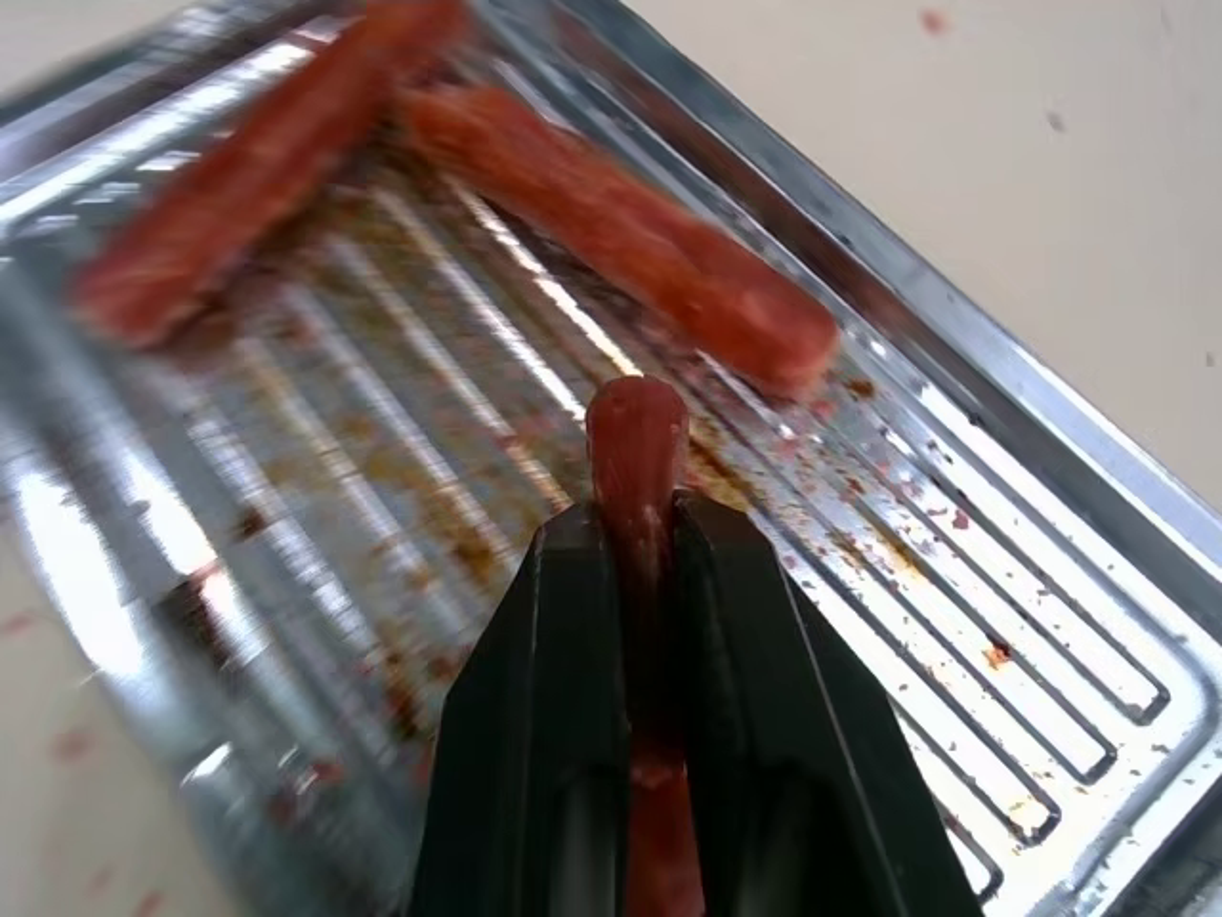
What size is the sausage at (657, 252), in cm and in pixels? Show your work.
True size: about 9.5 cm
Edges: (422, 90), (826, 369)
Size in the image = sqrt((826 - 422)^2 + (369 - 90)^2) = 491 px
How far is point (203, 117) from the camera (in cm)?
15.4
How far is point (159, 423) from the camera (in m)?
0.133
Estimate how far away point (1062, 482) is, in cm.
13.3
